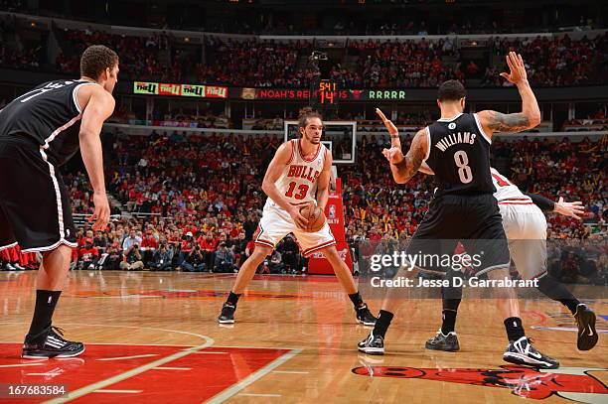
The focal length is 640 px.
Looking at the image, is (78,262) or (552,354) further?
(78,262)

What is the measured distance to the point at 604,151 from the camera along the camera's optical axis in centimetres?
2883

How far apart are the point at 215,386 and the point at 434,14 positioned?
3904 centimetres

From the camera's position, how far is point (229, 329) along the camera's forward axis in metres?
6.14

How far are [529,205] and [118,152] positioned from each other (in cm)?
2722

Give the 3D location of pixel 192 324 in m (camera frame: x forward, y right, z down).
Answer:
(6.45, -1.12, 1.23)

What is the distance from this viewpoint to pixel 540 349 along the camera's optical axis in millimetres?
5227

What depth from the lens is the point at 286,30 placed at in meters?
38.4

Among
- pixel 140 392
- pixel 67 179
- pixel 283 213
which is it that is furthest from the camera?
pixel 67 179

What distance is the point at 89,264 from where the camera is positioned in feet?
62.5

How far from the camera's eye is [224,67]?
3525 centimetres

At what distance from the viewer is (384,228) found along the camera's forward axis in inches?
862

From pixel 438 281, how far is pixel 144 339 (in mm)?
7648

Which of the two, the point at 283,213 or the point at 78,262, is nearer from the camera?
the point at 283,213

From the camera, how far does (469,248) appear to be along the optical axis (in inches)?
192

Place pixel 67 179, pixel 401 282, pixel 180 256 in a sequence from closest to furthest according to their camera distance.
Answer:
pixel 401 282 < pixel 180 256 < pixel 67 179

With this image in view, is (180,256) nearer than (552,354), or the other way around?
(552,354)

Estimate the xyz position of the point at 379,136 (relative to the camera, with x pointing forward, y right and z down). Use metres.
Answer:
(33.78, 3.95, -3.45)

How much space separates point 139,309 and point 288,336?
2882 millimetres

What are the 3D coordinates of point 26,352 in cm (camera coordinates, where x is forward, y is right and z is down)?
(420, -182, 99)

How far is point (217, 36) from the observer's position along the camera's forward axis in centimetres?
3775

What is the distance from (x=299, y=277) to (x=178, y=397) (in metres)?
13.8

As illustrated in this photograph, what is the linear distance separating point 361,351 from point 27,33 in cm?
3461
